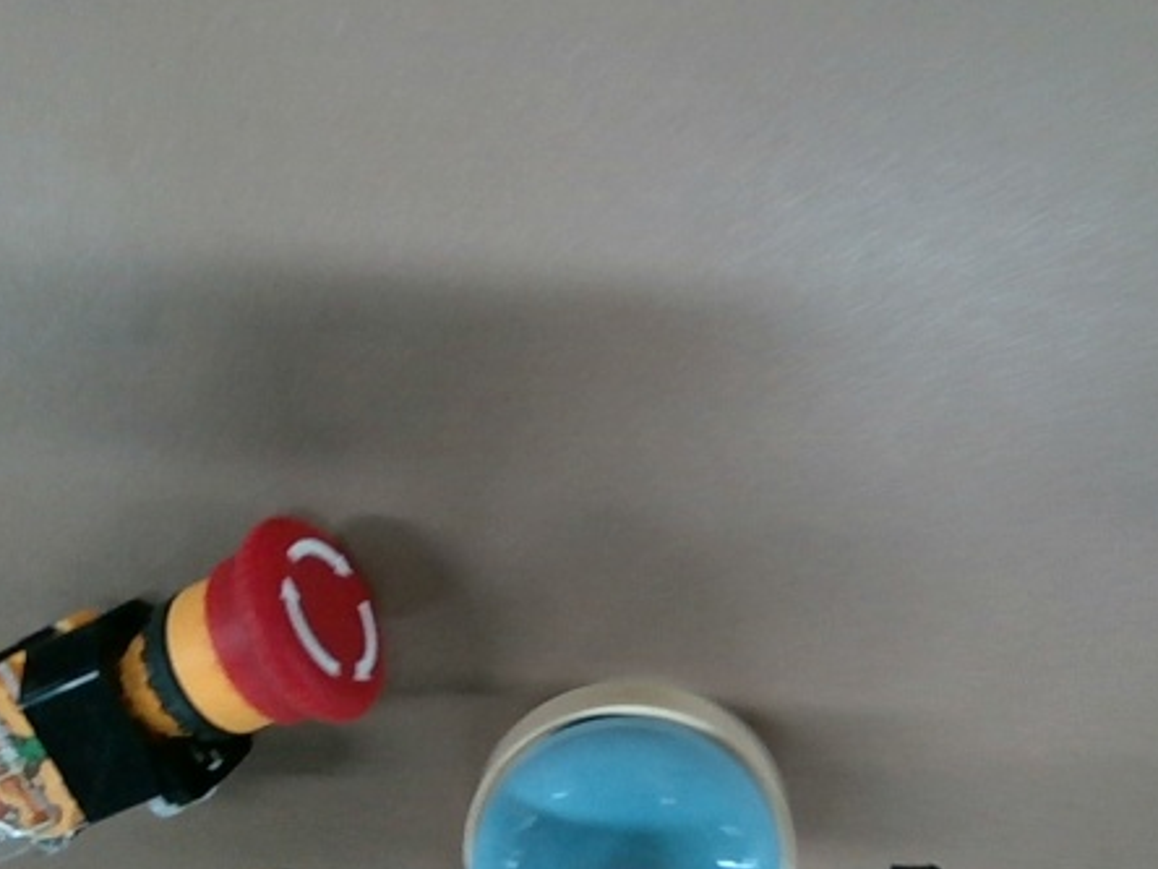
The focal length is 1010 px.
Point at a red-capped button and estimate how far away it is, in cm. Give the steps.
Pixel: (290, 606)
Edge pixels: (272, 517), (310, 718)
Size in pixels = √((310 − 272)² + (718 − 517)²) = 205 px
True size ≈ 3.7 cm
Depth = focal length × true size / size in pixels = 1010 × 3.7 / 205 = 18.2 cm
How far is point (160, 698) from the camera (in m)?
0.17
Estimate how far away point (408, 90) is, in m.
0.18
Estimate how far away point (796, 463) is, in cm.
19.1
